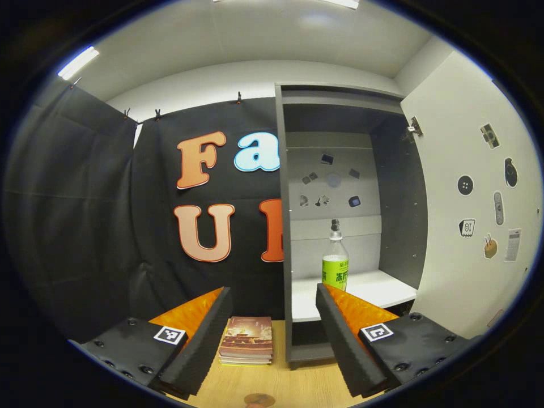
Depth reading at the bottle at (335,261)?
A. 41 millimetres B. 178 millimetres C. 85 millimetres D. 371 millimetres
D.

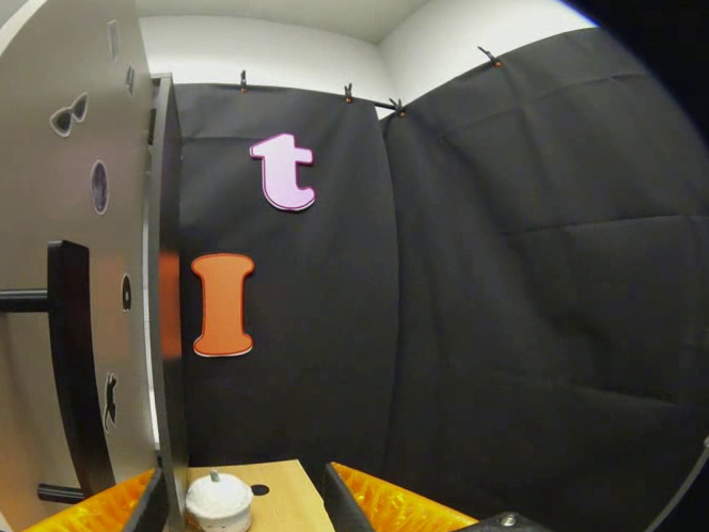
Depth reading at the spot at (64,521)?
A. 47 millimetres B. 33 millimetres
A.

